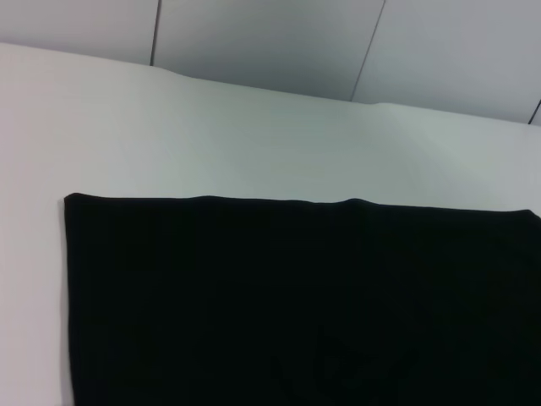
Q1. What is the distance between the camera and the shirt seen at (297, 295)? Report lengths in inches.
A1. 14.7 in

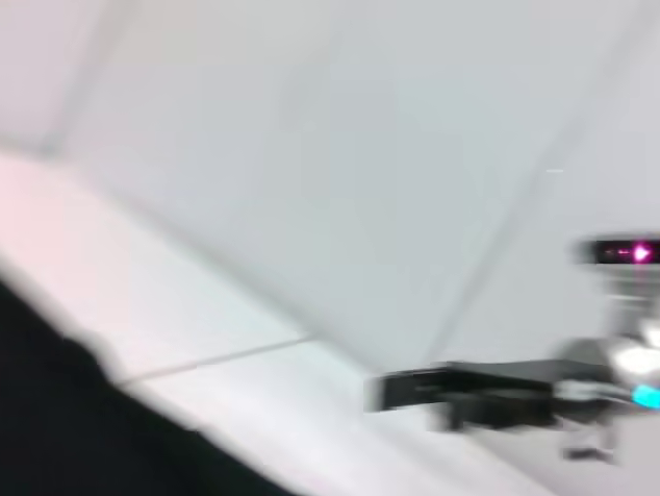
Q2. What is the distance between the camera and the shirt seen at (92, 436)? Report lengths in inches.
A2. 18.0 in

